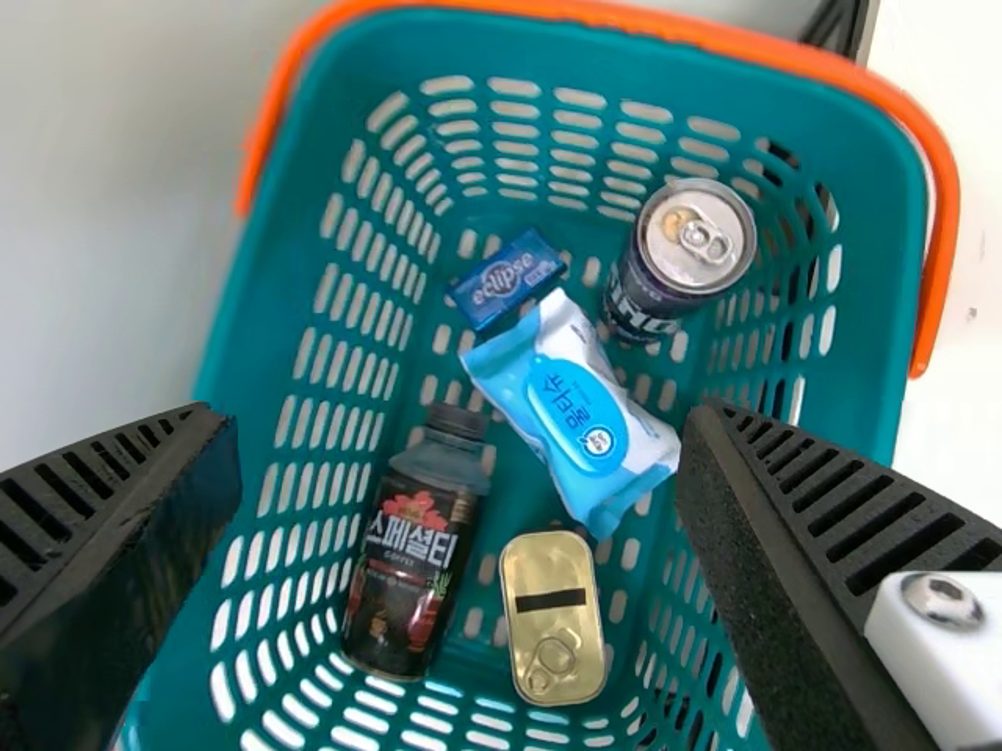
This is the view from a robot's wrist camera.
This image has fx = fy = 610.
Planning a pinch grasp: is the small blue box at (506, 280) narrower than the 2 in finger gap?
Yep
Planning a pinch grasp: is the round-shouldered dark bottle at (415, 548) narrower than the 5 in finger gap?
Yep
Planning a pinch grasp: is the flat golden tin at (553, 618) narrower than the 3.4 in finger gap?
Yep
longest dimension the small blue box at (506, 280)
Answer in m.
0.076 m
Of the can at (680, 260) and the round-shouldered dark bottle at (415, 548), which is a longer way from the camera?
The round-shouldered dark bottle
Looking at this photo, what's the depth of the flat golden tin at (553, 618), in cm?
36.5 cm
